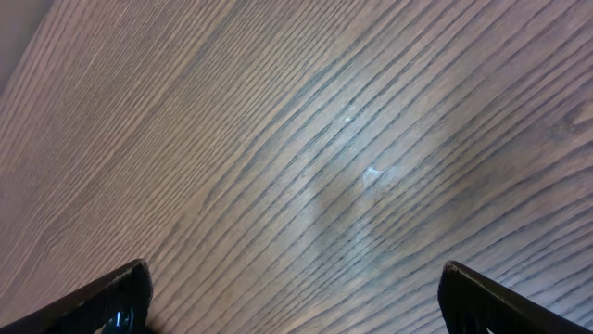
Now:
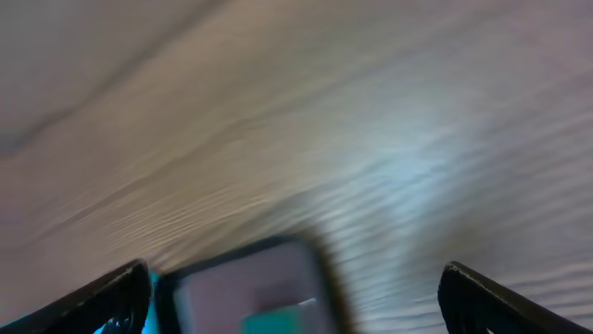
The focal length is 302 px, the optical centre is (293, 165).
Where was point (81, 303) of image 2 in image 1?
on the gripper
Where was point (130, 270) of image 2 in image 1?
on the gripper
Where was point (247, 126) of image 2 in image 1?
[62, 226]
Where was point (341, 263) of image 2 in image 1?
out of view
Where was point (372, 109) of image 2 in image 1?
[152, 176]
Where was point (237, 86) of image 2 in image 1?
[40, 187]
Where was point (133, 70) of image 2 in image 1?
out of view
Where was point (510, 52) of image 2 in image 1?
[242, 80]
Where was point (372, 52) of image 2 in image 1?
[134, 116]
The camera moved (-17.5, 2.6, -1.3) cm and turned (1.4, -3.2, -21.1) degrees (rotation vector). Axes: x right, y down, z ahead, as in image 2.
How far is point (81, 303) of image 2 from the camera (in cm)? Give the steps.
In image 1: it moves with the camera, so can't triangulate
Estimated depth: about 6.6 cm
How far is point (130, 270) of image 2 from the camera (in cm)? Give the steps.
In image 1: it moves with the camera, so can't triangulate
Estimated depth: about 8.4 cm
